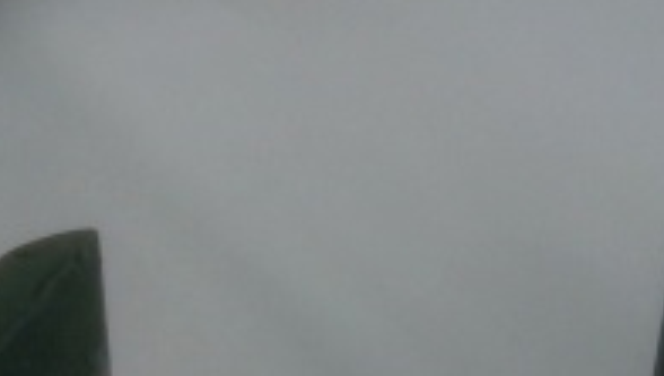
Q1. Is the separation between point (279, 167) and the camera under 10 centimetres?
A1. no

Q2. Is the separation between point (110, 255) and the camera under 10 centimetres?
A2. no

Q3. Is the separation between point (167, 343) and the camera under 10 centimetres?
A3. no

